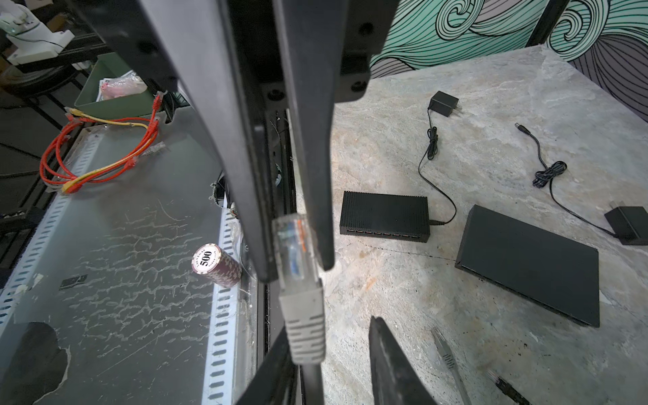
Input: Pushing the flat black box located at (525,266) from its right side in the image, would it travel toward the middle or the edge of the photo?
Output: The middle.
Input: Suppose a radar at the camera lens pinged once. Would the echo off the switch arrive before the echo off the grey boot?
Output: No.
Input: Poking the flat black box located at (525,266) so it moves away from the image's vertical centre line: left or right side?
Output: Left.
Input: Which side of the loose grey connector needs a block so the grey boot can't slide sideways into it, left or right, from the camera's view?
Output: Left.
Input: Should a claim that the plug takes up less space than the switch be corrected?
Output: No.
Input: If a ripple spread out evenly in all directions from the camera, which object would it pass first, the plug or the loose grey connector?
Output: The plug.
